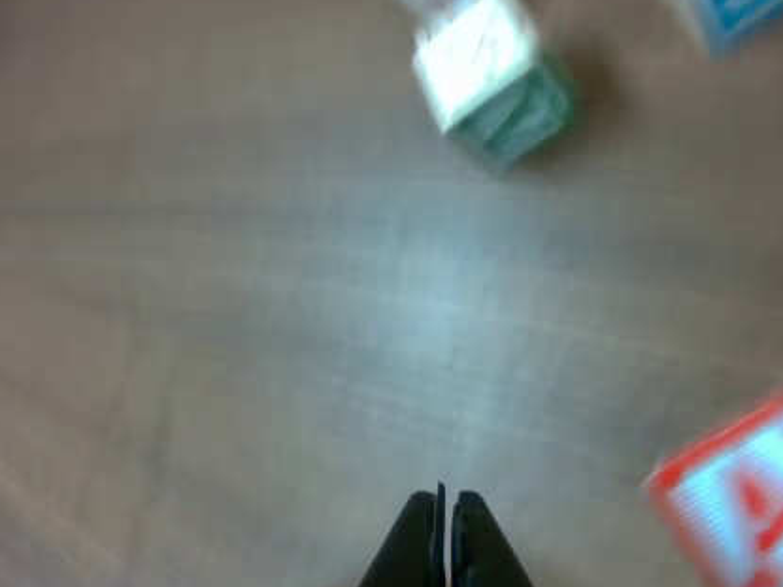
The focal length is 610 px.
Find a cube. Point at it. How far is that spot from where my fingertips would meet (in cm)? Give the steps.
Where the fingertips would meet: at (445, 521), depth ≈ 9.5 cm
Cube: at (493, 80), depth ≈ 15.1 cm
Forward = object depth − fingertip depth = 15.1 − 9.5 = 5.6 cm
Right of the fingertips ≈ 1.2 cm
Down from the fingertips ≈ -8.8 cm
Distance = √(forward² + right² + down²) = √(5.6² + 1.2² + (-8.8)²) = 10.5 cm
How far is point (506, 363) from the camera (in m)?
0.17
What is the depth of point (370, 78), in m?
0.22
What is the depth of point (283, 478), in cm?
19.8
